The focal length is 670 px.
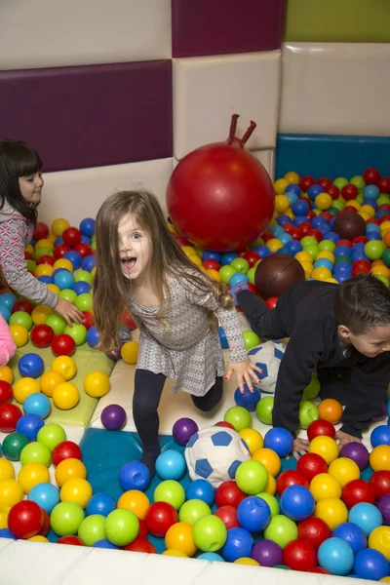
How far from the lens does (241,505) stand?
5.24ft

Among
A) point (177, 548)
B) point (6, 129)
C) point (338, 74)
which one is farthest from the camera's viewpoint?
point (338, 74)

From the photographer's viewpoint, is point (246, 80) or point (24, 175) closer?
point (24, 175)

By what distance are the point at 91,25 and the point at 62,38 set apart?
4.7 inches

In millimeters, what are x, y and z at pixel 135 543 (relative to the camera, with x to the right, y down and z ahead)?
(-139, 580, 1555)

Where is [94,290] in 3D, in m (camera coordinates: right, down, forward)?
(-0.26, -0.01, 1.70)

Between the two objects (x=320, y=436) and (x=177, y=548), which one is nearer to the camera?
(x=177, y=548)

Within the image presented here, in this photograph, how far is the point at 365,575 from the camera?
1.47 meters

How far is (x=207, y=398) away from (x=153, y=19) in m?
1.56

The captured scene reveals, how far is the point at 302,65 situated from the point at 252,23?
422 mm

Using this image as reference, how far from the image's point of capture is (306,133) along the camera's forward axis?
10.6 feet

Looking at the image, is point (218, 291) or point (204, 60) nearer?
point (218, 291)

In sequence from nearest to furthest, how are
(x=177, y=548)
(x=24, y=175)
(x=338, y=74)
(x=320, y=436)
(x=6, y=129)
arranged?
(x=177, y=548) → (x=320, y=436) → (x=24, y=175) → (x=6, y=129) → (x=338, y=74)

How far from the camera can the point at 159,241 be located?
160 cm

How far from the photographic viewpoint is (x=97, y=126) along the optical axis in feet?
9.03

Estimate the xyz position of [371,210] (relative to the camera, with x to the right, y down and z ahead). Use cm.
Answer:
(82, -38, 312)

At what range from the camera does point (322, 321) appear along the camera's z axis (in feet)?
5.76

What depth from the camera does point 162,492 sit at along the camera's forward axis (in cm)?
169

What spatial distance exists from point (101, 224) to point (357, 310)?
646 mm

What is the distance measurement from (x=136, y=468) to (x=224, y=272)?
3.53 feet

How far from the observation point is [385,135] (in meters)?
3.20

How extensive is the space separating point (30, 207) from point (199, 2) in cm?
108

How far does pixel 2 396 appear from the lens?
2021 millimetres
